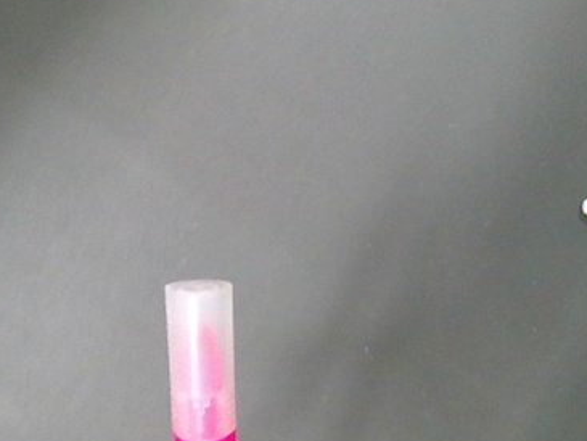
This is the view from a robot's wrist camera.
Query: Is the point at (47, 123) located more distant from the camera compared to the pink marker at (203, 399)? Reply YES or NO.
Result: YES
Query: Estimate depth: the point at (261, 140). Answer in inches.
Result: 19.2 inches
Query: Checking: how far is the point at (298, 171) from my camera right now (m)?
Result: 0.489 meters
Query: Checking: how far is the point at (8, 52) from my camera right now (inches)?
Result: 18.2 inches
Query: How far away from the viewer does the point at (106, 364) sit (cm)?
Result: 44.6 centimeters
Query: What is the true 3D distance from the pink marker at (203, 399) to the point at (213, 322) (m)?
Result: 0.018 meters
